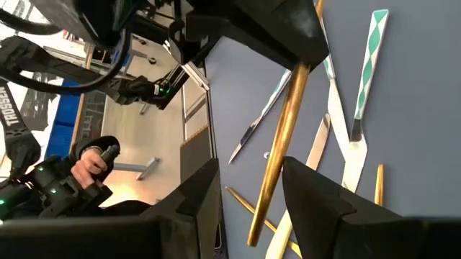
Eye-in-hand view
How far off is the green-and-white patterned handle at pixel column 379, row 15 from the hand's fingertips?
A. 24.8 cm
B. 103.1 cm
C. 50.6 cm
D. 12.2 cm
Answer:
A
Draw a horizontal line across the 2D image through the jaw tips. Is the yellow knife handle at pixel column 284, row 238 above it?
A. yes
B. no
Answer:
B
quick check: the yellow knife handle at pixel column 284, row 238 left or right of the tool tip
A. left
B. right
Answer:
B
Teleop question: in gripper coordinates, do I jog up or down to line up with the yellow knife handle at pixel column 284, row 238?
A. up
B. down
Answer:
B
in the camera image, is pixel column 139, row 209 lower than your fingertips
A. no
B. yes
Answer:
B
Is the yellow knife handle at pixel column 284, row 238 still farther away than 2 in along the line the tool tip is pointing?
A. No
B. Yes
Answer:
B
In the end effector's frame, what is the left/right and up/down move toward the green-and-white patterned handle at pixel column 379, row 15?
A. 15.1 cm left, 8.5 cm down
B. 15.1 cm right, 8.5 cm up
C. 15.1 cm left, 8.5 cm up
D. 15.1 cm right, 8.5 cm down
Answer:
B
